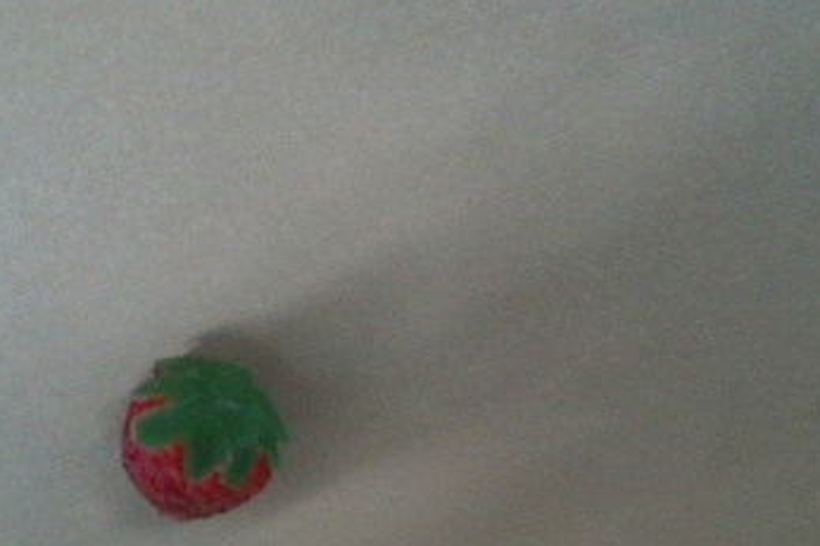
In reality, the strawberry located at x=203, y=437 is 29 mm wide.
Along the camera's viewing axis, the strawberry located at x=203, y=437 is 164 mm out.
